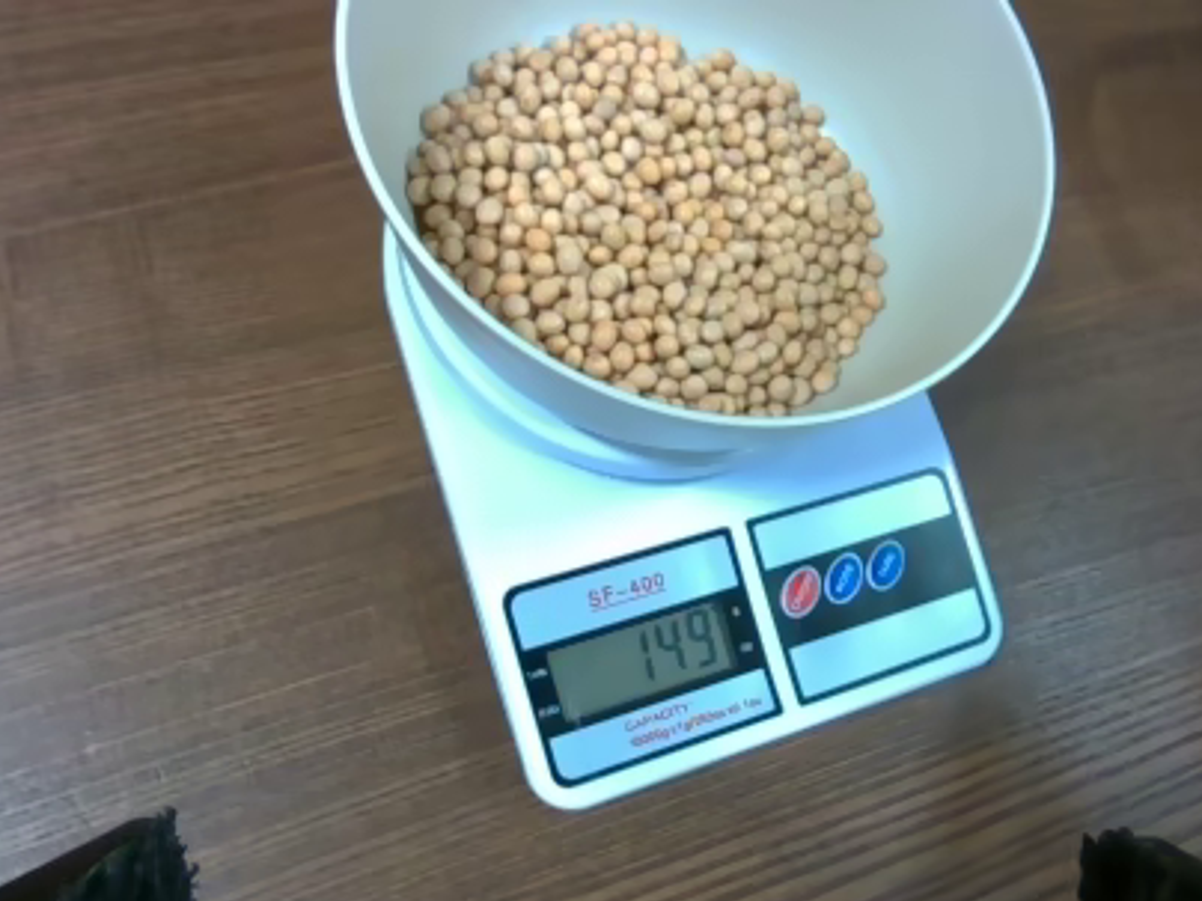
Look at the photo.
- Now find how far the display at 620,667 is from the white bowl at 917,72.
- 18.3 cm
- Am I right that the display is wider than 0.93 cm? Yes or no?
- yes
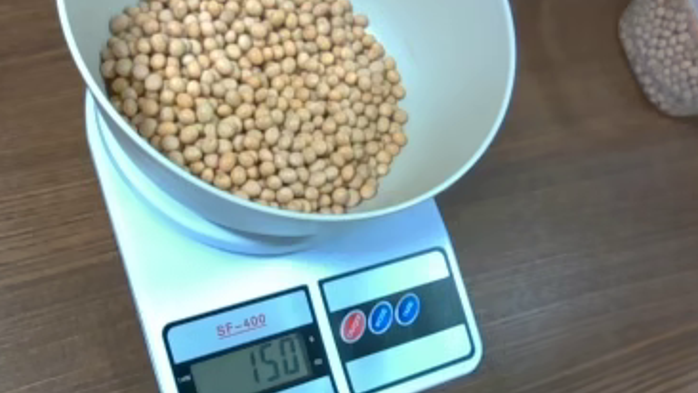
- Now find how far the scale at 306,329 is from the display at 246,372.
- 3.3 cm
